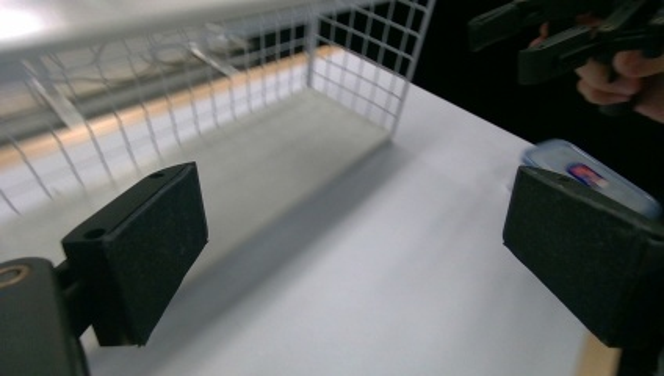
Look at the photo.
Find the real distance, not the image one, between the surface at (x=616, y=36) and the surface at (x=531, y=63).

roughly 5.2 centimetres

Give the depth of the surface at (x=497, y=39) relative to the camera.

roughly 28.3 centimetres

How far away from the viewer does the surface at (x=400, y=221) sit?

roughly 35.9 centimetres

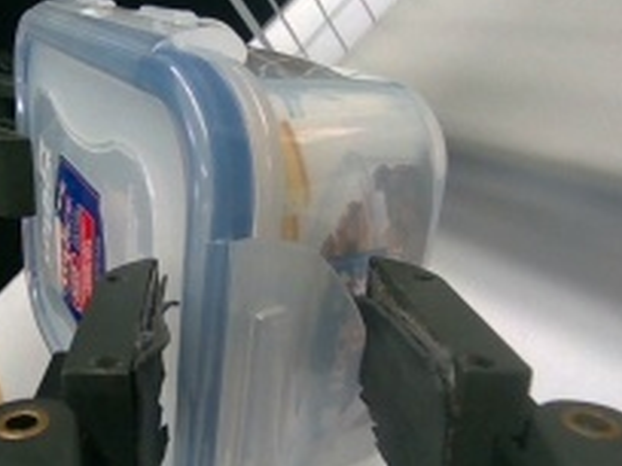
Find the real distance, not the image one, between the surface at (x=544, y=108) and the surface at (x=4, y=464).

roughly 28.2 centimetres

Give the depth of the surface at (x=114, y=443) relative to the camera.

roughly 6.9 centimetres

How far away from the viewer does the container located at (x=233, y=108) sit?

roughly 8.8 centimetres

